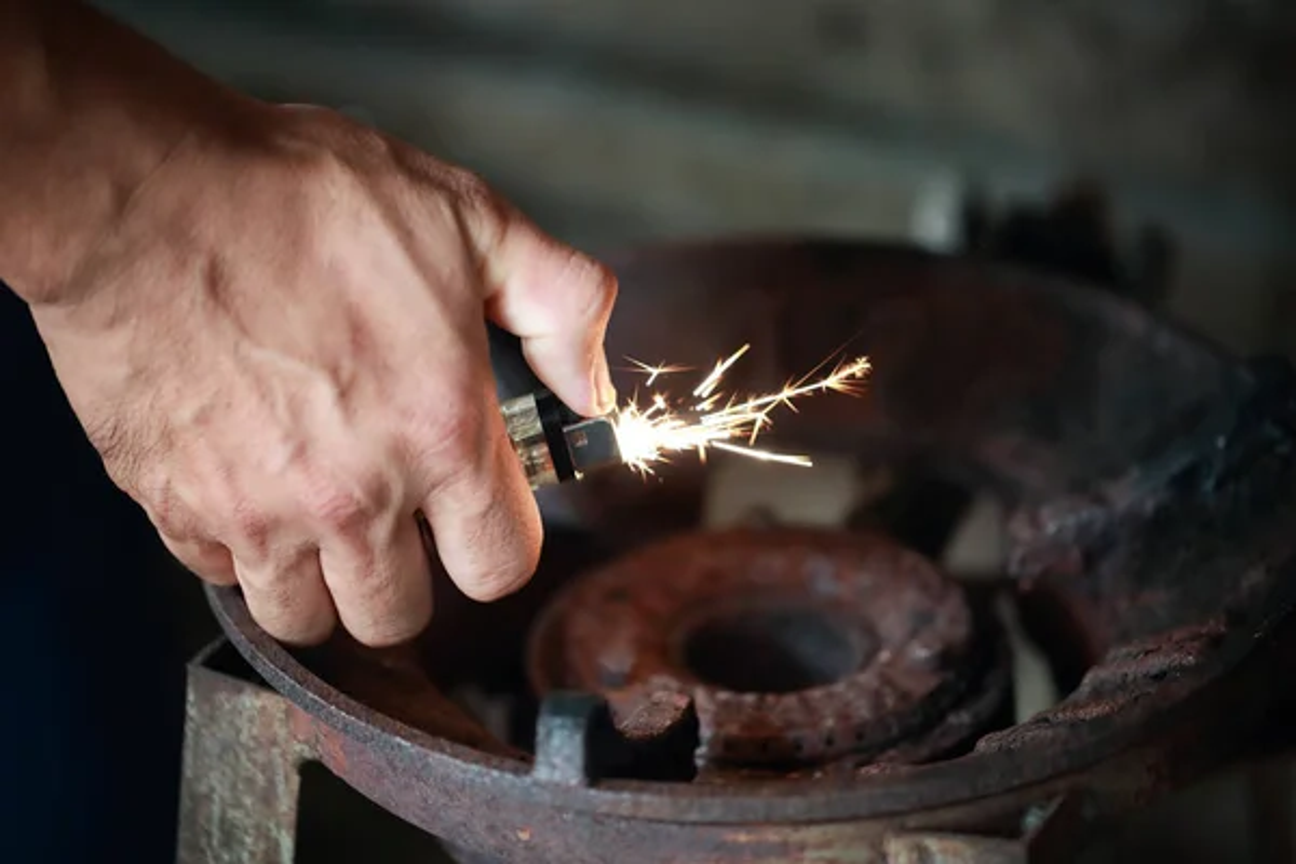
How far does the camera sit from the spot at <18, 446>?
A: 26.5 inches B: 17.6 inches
A: 26.5 inches

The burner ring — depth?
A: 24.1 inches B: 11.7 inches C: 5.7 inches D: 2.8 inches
A: 24.1 inches

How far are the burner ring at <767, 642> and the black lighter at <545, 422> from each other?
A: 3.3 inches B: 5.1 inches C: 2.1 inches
B: 5.1 inches

